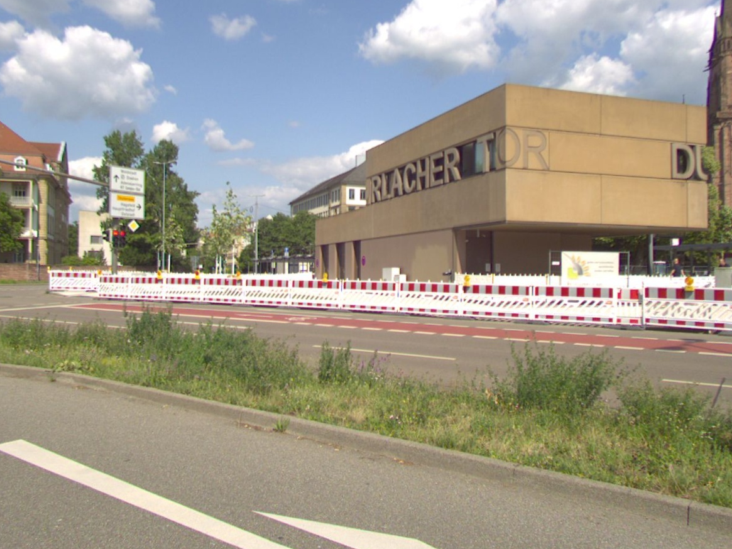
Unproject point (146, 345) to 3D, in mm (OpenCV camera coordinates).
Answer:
(-3270, 1023, 9186)

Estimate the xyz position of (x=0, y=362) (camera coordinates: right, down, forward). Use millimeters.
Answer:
(-5069, 1183, 8392)

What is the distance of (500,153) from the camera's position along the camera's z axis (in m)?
22.1

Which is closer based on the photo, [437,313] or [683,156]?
[437,313]

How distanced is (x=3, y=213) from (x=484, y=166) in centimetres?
7357

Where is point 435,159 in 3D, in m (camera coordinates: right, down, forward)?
(2.90, -4.72, 26.52)

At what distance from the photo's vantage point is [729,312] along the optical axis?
21994 mm

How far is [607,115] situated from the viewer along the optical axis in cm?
2333

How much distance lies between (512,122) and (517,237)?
18.8 feet

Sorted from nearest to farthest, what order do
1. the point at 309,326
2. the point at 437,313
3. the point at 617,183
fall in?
the point at 309,326 → the point at 437,313 → the point at 617,183

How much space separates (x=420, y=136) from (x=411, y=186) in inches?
85.2

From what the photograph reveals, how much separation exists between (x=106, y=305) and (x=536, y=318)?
1563cm

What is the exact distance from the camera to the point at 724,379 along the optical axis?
8829mm

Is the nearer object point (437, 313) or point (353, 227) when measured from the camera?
point (437, 313)

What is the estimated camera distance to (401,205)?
29.3 m

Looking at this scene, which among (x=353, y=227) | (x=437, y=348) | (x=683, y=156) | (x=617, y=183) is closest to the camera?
(x=437, y=348)

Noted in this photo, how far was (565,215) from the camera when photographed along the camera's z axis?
74.6ft

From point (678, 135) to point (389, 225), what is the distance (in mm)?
12602

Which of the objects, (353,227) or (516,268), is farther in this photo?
(353,227)

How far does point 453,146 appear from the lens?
25.2 metres

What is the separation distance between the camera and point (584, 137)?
905 inches

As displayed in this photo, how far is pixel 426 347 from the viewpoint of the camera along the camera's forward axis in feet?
39.3

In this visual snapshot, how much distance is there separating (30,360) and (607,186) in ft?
67.6
